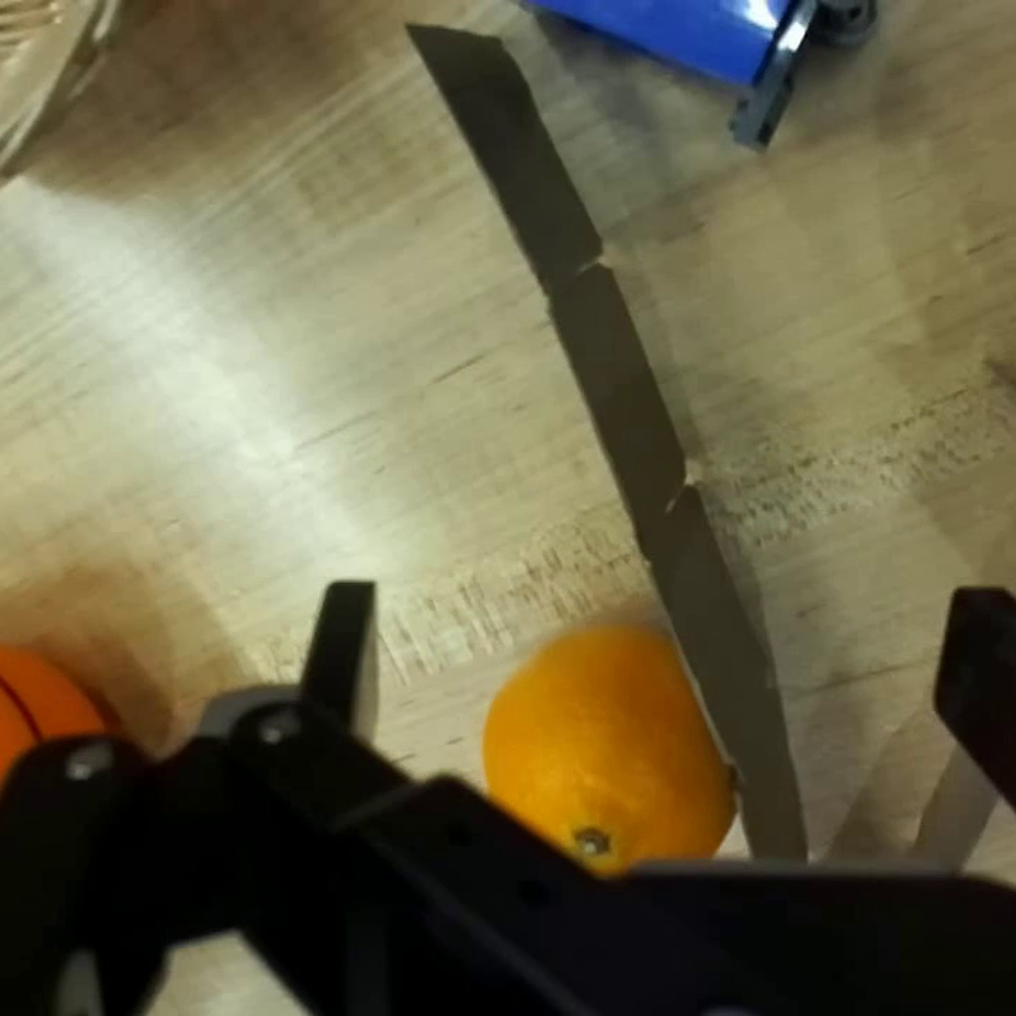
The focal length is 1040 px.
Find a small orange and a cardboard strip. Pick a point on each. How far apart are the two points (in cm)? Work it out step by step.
Small orange: pixel (606, 771), depth ≈ 19.7 cm
Cardboard strip: pixel (467, 61), depth ≈ 19.2 cm
Difference across the image ≈ 13.6 cm
Depth difference = 19.7 - 19.2 = 0.5 cm
Total distance = sqrt(difference across the image^2 + depth difference^2) = sqrt(13.6^2 + 0.5^2) = 13.6 cm
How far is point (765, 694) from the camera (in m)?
0.234
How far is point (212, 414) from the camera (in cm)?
26.1
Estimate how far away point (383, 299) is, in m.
0.239
